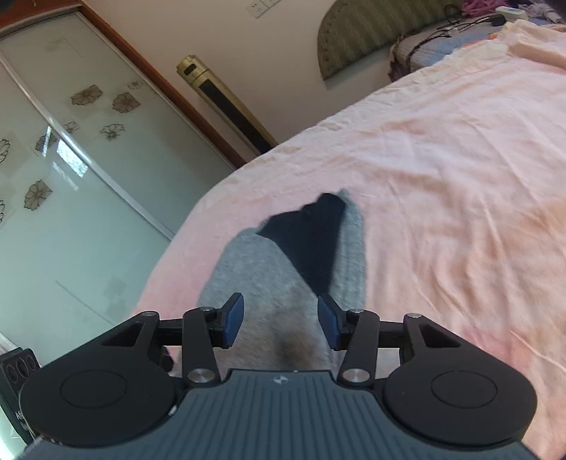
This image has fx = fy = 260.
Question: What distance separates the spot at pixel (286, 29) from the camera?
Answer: about 100.2 centimeters

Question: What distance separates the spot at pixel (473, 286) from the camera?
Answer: about 14.6 centimeters

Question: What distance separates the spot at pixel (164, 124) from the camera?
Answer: about 129.2 centimeters

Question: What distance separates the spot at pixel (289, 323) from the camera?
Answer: about 20.0 centimeters

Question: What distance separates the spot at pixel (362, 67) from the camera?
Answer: about 106.1 centimeters

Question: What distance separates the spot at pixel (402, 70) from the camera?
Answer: about 82.4 centimeters

